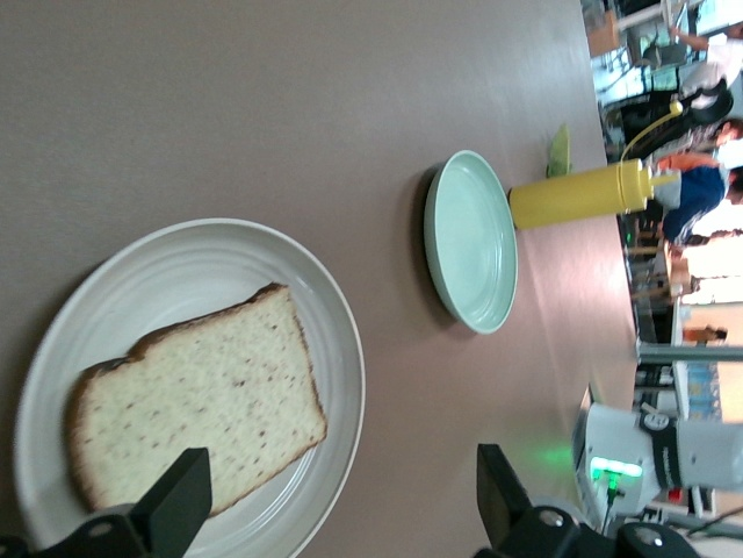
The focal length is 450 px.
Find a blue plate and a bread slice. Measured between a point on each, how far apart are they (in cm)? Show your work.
Blue plate: pixel (468, 223), depth ≈ 52.3 cm
Bread slice: pixel (221, 380), depth ≈ 24.3 cm
Offset across the image ≈ 22.7 cm
Depth offset = 52.3 - 24.3 = 28.0 cm
Total distance = √(offset across the image² + depth offset²) = √(22.7² + 28.0²) = 36.0 cm
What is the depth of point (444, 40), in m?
0.528
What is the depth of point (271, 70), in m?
0.312
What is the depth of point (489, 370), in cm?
54.1
